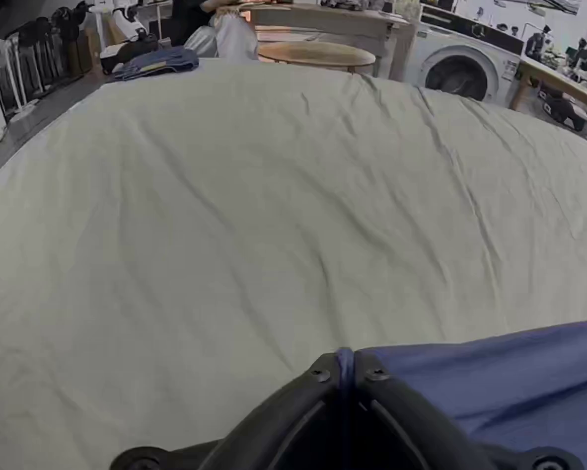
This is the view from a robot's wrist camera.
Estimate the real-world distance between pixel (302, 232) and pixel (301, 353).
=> 13.7 cm.
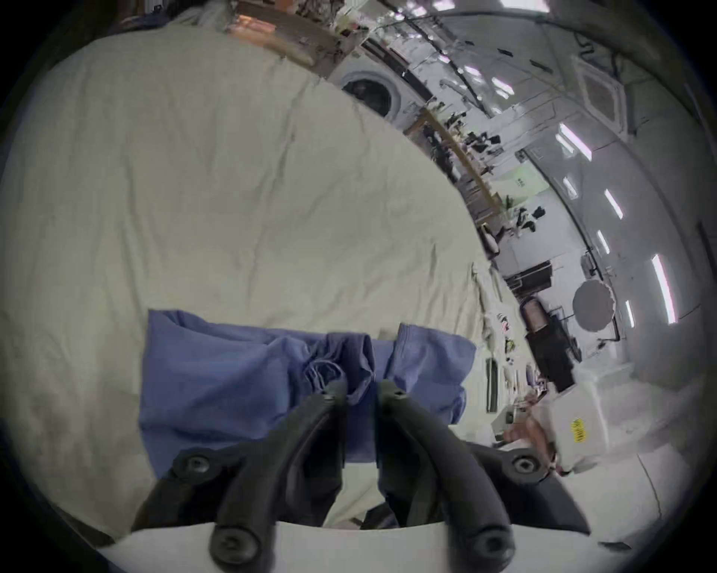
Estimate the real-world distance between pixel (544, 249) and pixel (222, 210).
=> 550.3 cm.
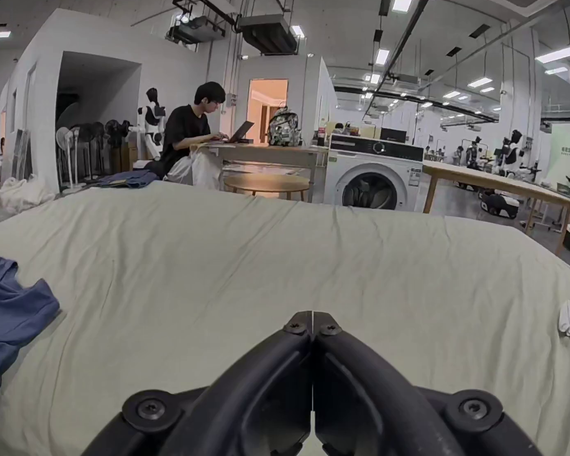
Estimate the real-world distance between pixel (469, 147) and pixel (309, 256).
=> 714.9 cm.
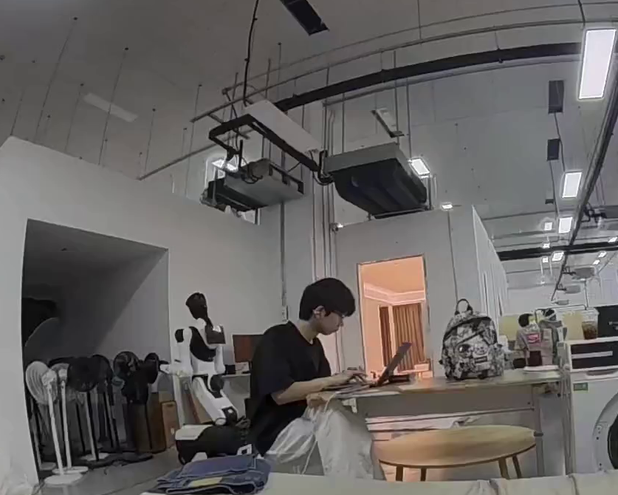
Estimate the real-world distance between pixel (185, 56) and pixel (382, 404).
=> 596.2 cm.
